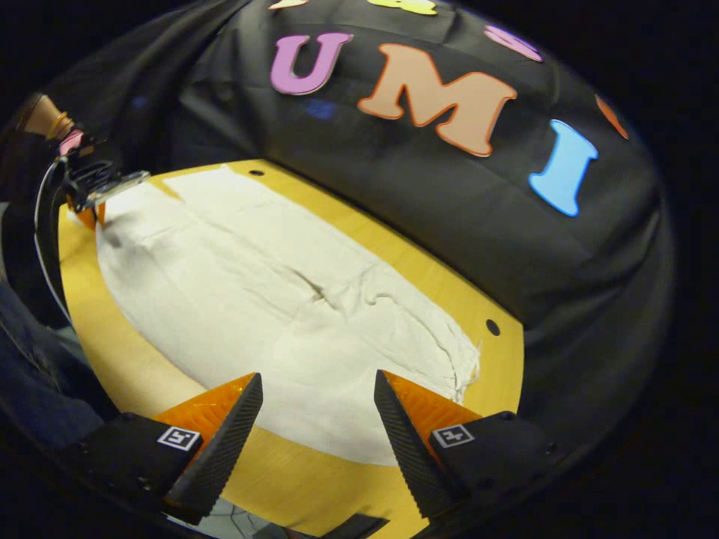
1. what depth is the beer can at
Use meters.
I can't answer that: there isn't a beer can in the photo.
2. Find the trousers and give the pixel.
column 287, row 299
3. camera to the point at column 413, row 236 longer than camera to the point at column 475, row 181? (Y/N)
Y
